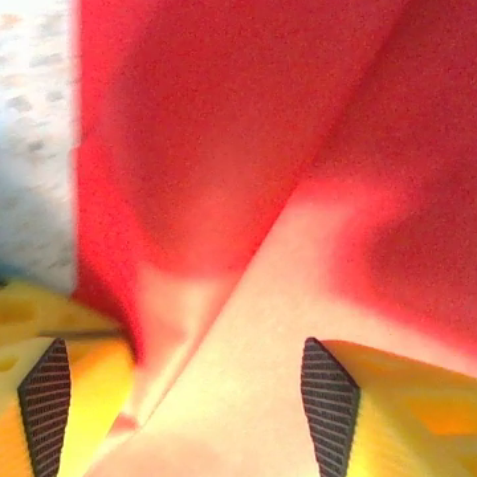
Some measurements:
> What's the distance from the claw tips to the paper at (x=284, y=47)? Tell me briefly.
Distance from the fingertips to the paper at (x=284, y=47): 2.3 inches.
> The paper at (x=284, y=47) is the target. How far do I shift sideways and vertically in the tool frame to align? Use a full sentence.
Move the gripper 0.6 inches to the right and 2.1 inches up.
